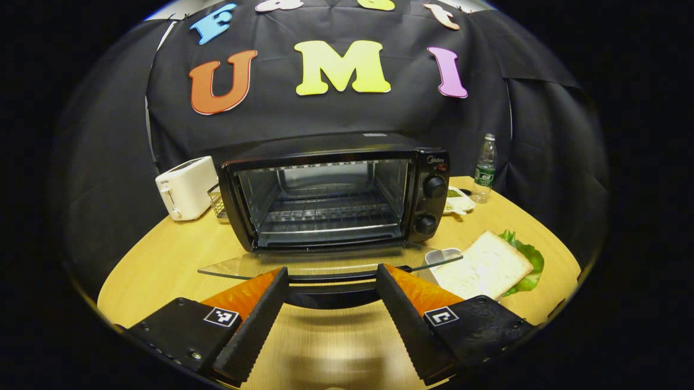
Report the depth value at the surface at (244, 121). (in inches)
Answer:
Close to 20.9 inches.
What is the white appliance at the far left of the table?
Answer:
It is a white toaster.
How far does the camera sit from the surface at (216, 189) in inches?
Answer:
The depth is 14.6 inches.
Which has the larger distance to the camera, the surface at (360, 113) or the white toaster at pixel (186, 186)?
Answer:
It's the surface at (360, 113).
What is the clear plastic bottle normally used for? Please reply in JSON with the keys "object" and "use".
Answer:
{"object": "plastic bottle", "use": "holding water or another drink"}
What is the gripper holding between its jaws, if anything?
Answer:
Nothing, the jaws are open
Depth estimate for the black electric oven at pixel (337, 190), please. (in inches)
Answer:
About 17.6 inches.
